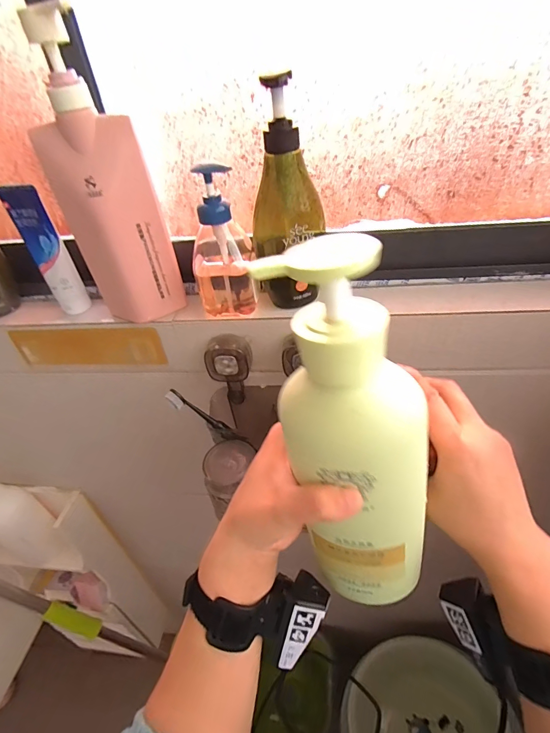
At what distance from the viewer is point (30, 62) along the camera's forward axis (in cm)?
39.7

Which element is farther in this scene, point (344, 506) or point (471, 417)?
point (471, 417)

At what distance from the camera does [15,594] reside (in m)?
0.841

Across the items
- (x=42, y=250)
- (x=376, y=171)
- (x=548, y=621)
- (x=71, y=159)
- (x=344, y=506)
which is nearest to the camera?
(x=344, y=506)

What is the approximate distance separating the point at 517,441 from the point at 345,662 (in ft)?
2.453

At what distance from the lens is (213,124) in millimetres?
387

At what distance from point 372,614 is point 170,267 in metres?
1.011

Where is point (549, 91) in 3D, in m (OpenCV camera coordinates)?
(0.254, -0.255, 0.336)

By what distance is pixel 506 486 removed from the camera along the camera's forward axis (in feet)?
0.817

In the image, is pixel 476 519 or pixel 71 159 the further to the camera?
pixel 71 159

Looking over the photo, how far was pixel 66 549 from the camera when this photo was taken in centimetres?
72.7

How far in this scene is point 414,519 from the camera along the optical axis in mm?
242

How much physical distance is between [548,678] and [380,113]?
472 millimetres

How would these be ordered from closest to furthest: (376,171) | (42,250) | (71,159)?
(71,159), (376,171), (42,250)

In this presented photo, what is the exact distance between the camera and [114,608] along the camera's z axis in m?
0.827

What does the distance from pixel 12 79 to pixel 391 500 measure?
582mm

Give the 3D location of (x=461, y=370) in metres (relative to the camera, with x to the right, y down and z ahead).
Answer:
(0.226, 0.005, 0.439)

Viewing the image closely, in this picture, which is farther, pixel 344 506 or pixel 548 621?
pixel 548 621

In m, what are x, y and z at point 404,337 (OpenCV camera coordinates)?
(0.156, -0.034, 0.435)

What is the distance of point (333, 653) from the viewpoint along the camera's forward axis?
3.268ft

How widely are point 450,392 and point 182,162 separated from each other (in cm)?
37.4

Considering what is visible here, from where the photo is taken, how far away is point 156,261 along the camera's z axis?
1.395ft

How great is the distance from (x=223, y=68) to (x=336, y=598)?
1.166 m
